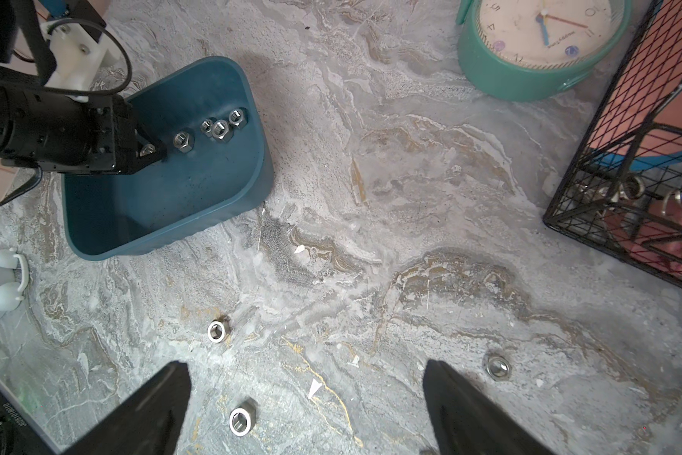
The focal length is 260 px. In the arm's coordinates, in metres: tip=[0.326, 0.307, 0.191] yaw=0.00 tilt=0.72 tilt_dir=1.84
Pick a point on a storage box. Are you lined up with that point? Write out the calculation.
Storage box: at (262, 167)
Going straight down, the gripper lands at: (350, 321)
Error right in the picture ~ -0.076 m
Error up in the picture ~ 0.138 m
Picture right, in the arm's axes = (cos(yaw), sin(yaw)) = (cos(0.00), sin(0.00)) = (1.000, 0.000)
Picture up, in the arm's axes = (-sin(yaw), cos(yaw)) = (0.000, 1.000)
Move = error right * picture right + error up * picture up = -0.076 * (1.000, 0.000) + 0.138 * (0.000, 1.000) = (-0.076, 0.138) m
Target = tip + move = (0.326, 0.307) + (-0.076, 0.138) = (0.250, 0.445) m
Distance to move = sqrt((-0.076)**2 + 0.138**2) = 0.158 m
Lined up (within 0.02 m)? 0.158 >= 0.02, so no
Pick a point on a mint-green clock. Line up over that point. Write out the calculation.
Mint-green clock: at (533, 59)
Going straight down, the gripper lands at: (350, 321)
Error right in the picture ~ 0.180 m
Error up in the picture ~ 0.223 m
Picture right, in the arm's axes = (cos(yaw), sin(yaw)) = (cos(0.00), sin(0.00)) = (1.000, 0.000)
Picture up, in the arm's axes = (-sin(yaw), cos(yaw)) = (0.000, 1.000)
Move = error right * picture right + error up * picture up = 0.180 * (1.000, 0.000) + 0.223 * (0.000, 1.000) = (0.180, 0.223) m
Target = tip + move = (0.326, 0.307) + (0.180, 0.223) = (0.506, 0.530) m
Distance to move = sqrt(0.180**2 + 0.223**2) = 0.287 m
Lined up already (within 0.02 m)? 0.287 >= 0.02, so no
